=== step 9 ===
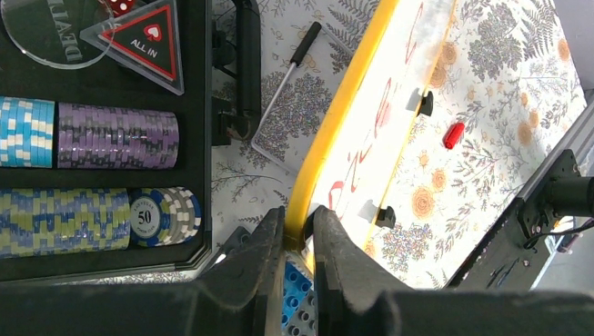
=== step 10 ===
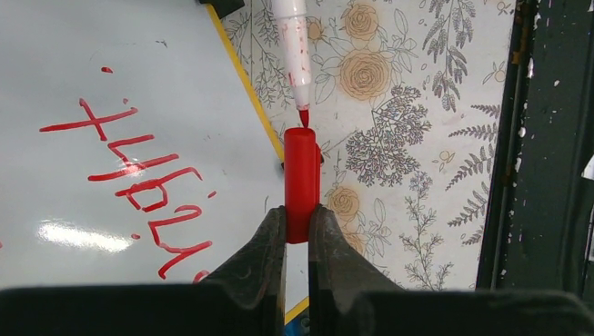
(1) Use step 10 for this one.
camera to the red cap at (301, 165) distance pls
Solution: roughly 13.3 cm
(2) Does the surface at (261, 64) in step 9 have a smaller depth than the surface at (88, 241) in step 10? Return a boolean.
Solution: false
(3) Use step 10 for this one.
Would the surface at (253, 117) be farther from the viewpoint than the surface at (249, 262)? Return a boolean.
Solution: true
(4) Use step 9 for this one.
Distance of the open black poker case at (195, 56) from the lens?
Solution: roughly 28.6 cm
